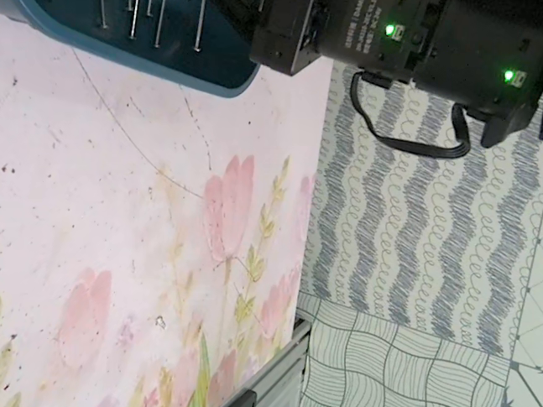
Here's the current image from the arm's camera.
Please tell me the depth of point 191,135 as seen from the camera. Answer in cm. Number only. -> 45.4
